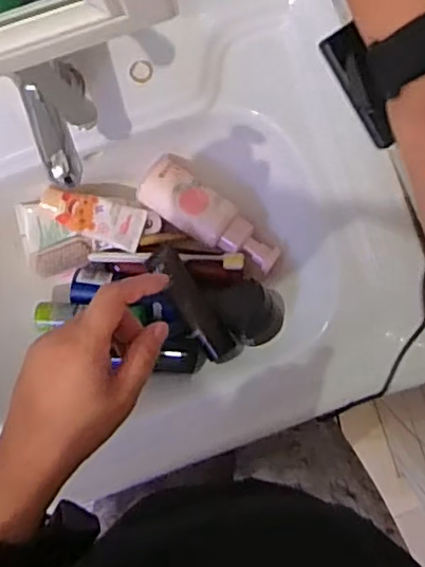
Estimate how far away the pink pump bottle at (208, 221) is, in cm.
75.3
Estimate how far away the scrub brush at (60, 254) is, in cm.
75.6
